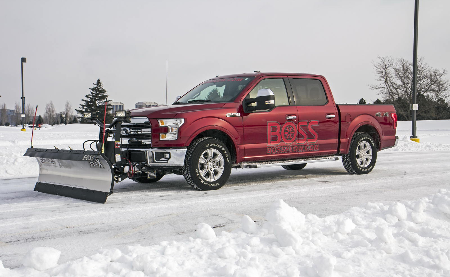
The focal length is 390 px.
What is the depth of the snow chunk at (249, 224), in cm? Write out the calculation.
Opposite edges: (248, 215), (248, 233)
Physical span ≈ 17.0 cm
Apparent span = 233 - 215 = 18 px
Depth = focal length · physical span / apparent span = 390 · 17.0 / 18 = 368.3 cm
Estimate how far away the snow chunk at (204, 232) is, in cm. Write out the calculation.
Opposite edges: (196, 231), (214, 232)
Physical span ≈ 16.3 cm
Apparent span = √((214 - 196)² + (232 - 231)²) = 18 px
Depth = focal length · physical span / apparent span = 390 · 16.3 / 18 = 353.2 cm
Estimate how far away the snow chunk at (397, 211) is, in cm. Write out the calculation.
Opposite edges: (388, 211), (406, 211)
Physical span ≈ 19.0 cm
Apparent span = 406 - 388 = 18 px
Depth = focal length · physical span / apparent span = 390 · 19.0 / 18 = 411.7 cm
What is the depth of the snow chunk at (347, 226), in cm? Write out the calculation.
Opposite edges: (339, 231), (352, 220)
Physical span ≈ 15.5 cm
Apparent span = √((352 - 339)² + (231 - 220)²) = 17 px
Depth = focal length · physical span / apparent span = 390 · 15.5 / 17 = 355.6 cm
